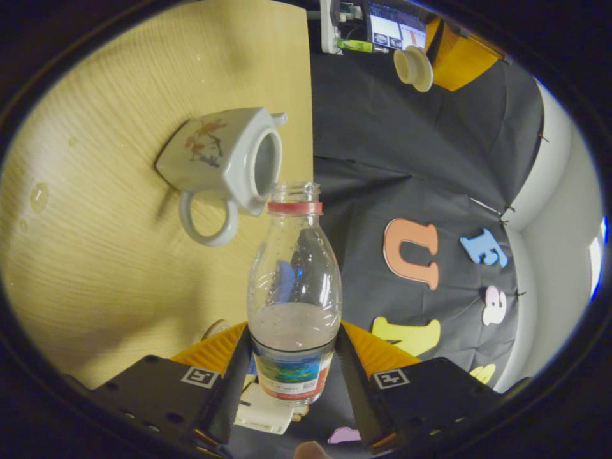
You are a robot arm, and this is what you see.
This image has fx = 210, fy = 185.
Between the point at (262, 323) and the point at (394, 303), the one more in the foreground is the point at (262, 323).
Of the point at (457, 343) and the point at (268, 334), the one farther from the camera is the point at (457, 343).
The point at (410, 327) appears at a camera distance of 60.1 cm.
